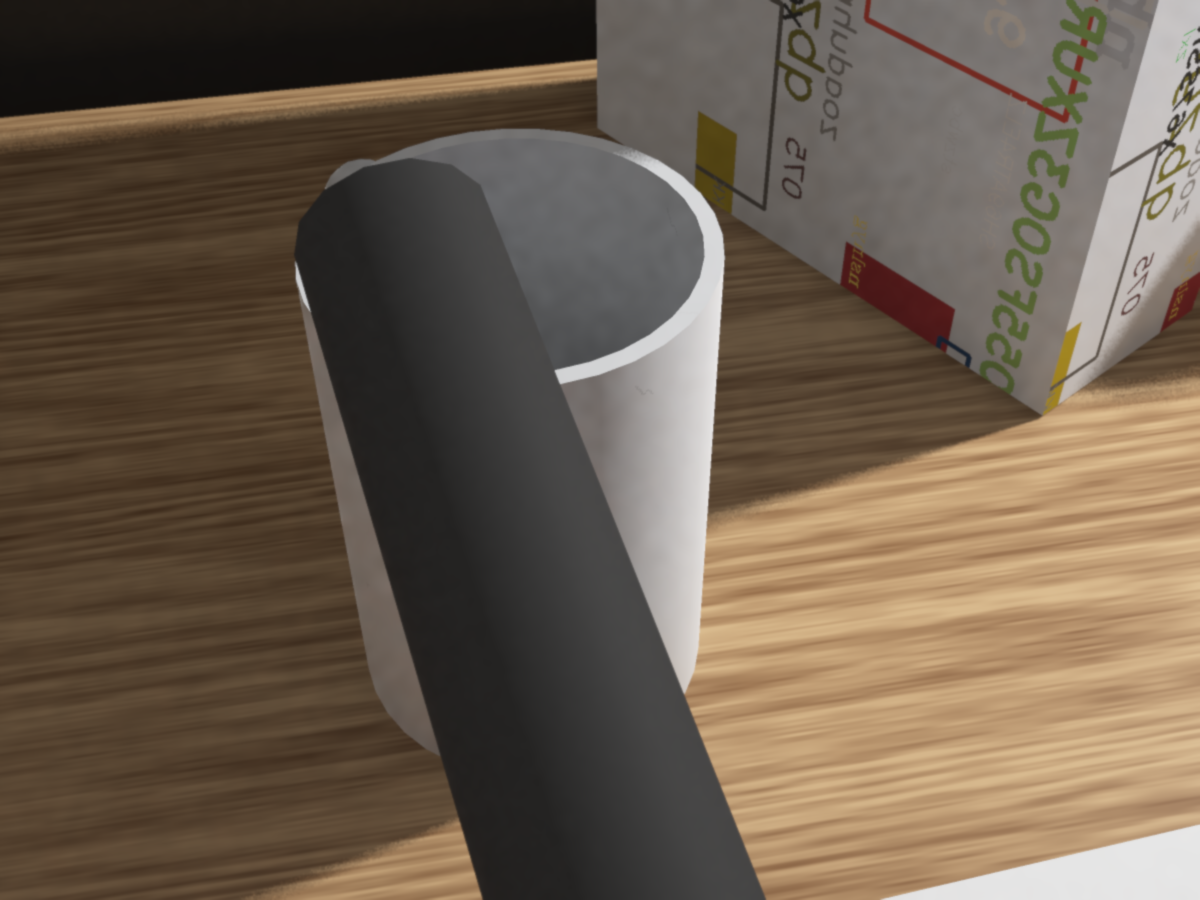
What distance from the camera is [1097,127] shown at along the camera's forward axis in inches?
11.50

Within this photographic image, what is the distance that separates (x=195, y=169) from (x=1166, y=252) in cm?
25.5

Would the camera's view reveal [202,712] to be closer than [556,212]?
No

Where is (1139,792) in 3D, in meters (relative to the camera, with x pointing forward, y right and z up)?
(0.271, 0.098, -0.062)

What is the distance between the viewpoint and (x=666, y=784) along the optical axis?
0.117 metres

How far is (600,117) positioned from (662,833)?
1.095 feet

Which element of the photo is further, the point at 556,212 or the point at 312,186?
the point at 312,186

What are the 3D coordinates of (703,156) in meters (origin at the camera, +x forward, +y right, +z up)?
(0.395, 0.027, 0.078)

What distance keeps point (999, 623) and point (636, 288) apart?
103 millimetres

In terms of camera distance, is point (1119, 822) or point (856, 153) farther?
point (856, 153)

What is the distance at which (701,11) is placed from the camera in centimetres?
36.8

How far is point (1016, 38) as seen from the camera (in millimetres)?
297

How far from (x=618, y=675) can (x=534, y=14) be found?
15.04 inches

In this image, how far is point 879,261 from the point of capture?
36.0cm

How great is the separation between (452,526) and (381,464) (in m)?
0.012

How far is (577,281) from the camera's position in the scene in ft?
0.888

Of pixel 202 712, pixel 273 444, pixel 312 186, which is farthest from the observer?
pixel 312 186

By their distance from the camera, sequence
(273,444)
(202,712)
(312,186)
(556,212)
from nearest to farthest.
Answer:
(556,212) → (202,712) → (273,444) → (312,186)

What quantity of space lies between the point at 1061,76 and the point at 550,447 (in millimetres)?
198

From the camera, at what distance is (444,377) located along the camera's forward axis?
0.138 metres

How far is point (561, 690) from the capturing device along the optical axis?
120 millimetres

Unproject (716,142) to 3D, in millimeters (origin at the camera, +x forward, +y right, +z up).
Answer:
(388, 30, 80)

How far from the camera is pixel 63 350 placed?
0.360 metres
